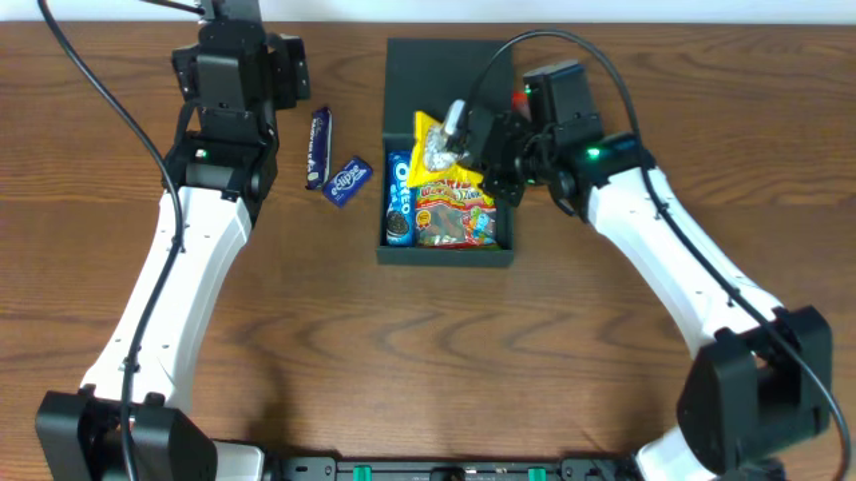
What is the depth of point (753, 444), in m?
0.447
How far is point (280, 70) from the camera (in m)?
0.647
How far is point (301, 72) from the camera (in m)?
0.677
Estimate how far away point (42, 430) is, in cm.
39.5
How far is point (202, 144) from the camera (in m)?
0.527
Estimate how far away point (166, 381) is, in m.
0.414
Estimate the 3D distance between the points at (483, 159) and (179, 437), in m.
0.453
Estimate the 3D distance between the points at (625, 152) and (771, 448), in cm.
27.0
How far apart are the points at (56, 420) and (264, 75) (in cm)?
31.7
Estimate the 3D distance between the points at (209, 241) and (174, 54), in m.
0.263
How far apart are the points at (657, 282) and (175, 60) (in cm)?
52.0
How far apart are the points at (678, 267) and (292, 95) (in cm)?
43.5
